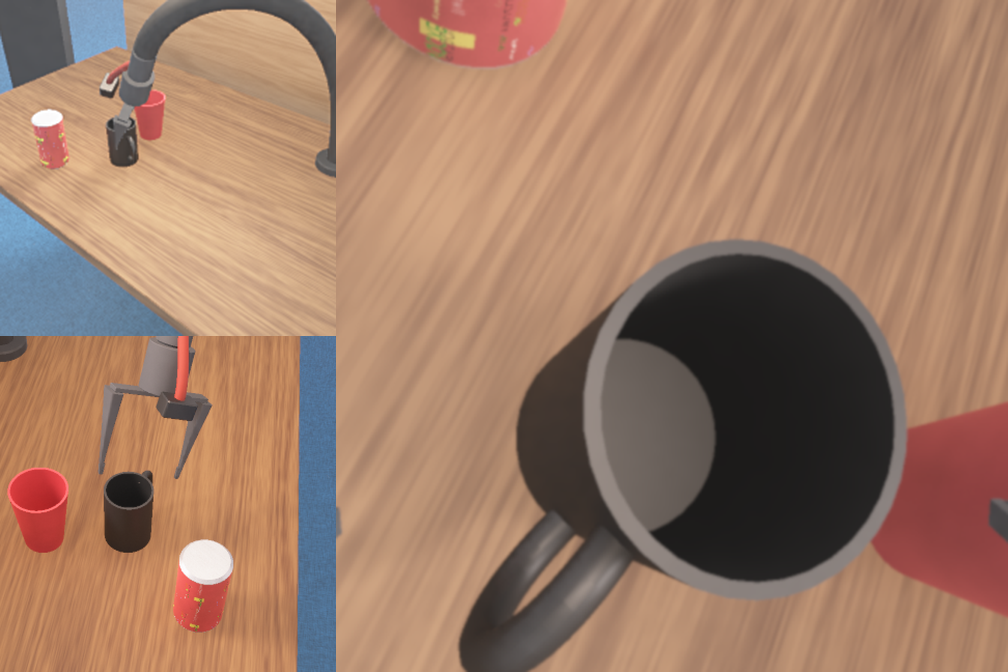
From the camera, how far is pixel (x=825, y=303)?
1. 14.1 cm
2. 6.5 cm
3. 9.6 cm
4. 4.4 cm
1
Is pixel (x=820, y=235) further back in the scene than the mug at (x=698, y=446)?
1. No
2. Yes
2
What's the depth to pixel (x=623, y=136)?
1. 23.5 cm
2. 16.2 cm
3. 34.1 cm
1
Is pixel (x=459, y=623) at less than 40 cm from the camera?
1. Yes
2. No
1
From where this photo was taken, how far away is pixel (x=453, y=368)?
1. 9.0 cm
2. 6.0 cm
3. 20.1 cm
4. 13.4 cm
3
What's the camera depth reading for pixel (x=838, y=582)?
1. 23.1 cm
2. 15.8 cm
1
